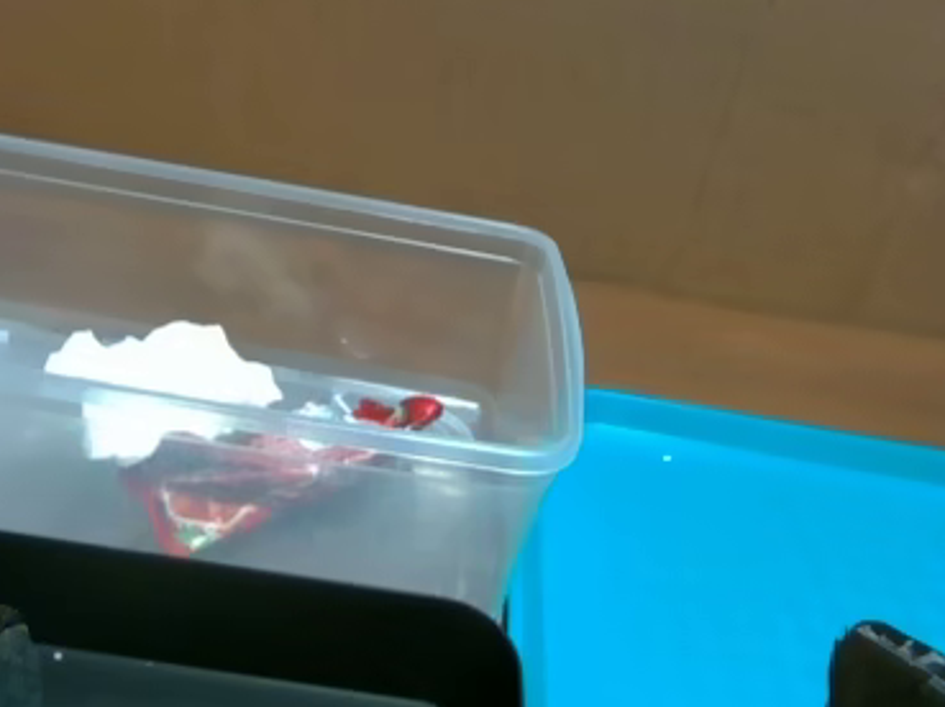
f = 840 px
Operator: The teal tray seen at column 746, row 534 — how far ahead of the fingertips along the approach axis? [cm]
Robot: 24.3 centimeters
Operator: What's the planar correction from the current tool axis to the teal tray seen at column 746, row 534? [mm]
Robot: 145 millimeters right, then 172 millimeters down
